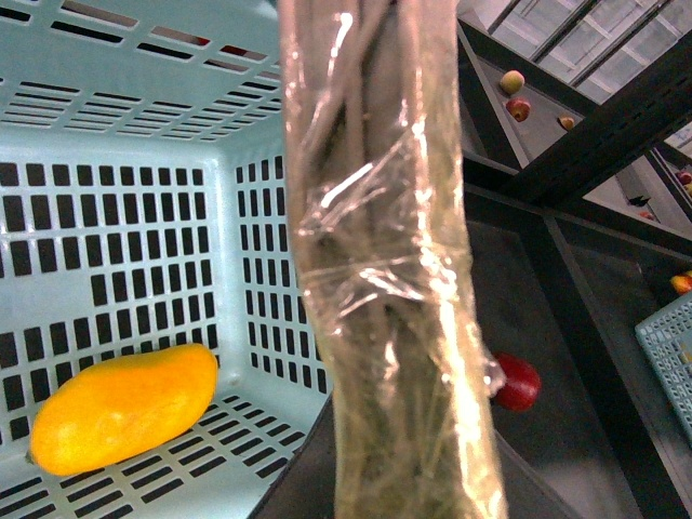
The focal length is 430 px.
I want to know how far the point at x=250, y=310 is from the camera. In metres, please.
0.351
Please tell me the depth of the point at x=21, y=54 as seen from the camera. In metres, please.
0.159
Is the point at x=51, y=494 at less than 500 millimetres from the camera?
Yes
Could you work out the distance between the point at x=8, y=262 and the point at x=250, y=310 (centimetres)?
16.2
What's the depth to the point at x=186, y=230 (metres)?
0.337
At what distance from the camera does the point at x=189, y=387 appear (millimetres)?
297
